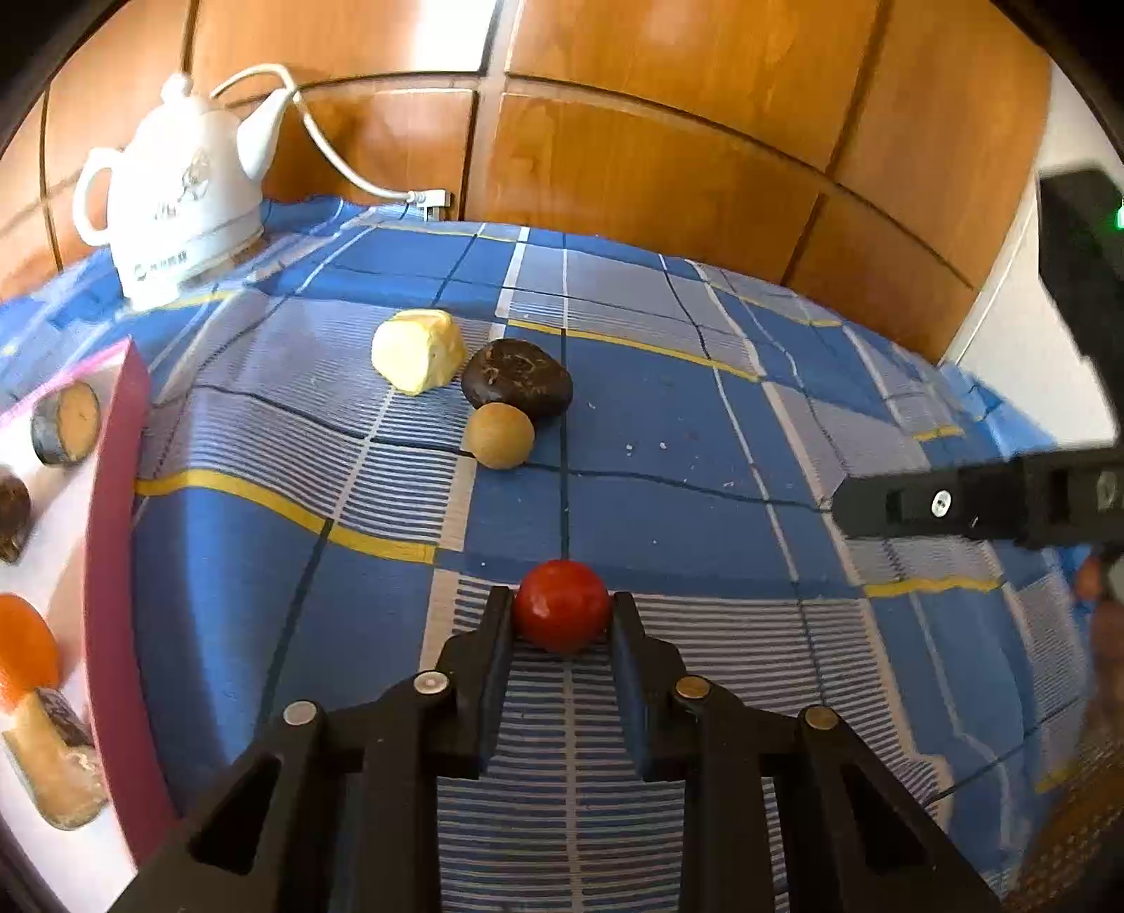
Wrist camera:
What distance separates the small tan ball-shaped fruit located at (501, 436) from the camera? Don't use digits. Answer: fifteen centimetres
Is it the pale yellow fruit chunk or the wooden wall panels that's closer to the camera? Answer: the pale yellow fruit chunk
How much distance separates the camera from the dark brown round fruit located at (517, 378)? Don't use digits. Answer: seventeen centimetres
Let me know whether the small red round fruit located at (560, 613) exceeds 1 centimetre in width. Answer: yes
